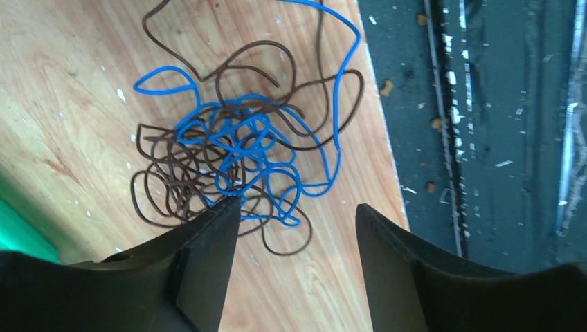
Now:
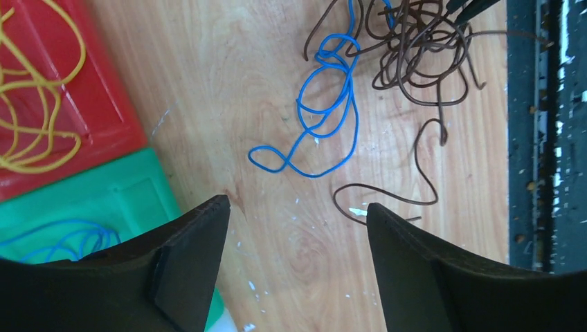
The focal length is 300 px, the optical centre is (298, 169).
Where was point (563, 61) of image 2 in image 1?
out of view
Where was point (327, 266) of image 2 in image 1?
hidden
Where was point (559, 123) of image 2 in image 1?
[449, 37]
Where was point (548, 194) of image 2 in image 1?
[451, 133]
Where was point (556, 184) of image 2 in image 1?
[455, 121]
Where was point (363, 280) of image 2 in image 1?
hidden
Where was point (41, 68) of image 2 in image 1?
out of view
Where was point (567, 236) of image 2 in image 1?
[479, 184]
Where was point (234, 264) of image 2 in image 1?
[93, 232]
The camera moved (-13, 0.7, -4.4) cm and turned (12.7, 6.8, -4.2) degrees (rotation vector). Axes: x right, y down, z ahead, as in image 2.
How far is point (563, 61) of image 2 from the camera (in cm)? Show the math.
Same point in image 1: out of view, so can't triangulate
Estimated depth ≈ 20.5 cm
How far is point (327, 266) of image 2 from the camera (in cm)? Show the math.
Same point in image 1: hidden, so can't triangulate
Estimated depth ≈ 23.5 cm
